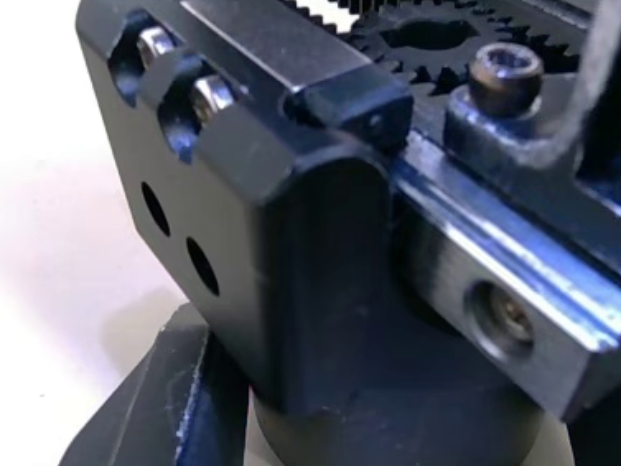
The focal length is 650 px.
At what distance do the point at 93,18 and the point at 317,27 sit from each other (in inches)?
0.90

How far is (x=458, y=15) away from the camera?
0.210ft

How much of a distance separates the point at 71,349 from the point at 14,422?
0.046 feet

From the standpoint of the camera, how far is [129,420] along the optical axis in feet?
0.209

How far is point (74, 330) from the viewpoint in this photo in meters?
0.109

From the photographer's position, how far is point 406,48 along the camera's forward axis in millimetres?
61

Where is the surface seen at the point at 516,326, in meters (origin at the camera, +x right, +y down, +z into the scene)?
(0.015, 0.007, 0.047)

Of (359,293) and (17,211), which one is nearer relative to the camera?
(359,293)

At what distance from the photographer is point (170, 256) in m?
0.064

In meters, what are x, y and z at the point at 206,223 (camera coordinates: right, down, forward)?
(-0.009, -0.001, 0.055)

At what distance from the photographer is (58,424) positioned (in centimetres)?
9.7

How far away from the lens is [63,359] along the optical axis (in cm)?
10.5

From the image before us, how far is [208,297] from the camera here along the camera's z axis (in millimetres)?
58

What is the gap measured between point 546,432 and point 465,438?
30mm

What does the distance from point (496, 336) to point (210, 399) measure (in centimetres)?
3.2

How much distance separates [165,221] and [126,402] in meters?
0.020

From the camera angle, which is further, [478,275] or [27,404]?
[27,404]

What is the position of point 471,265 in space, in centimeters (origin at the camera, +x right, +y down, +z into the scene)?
(1.2, 0.2, 4.7)

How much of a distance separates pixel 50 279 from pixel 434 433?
7.8 cm

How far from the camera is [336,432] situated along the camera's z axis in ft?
0.231

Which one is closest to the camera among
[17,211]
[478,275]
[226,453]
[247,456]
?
[478,275]

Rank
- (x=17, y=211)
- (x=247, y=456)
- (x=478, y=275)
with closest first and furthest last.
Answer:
(x=478, y=275) → (x=247, y=456) → (x=17, y=211)

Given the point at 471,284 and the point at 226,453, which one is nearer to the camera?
the point at 471,284
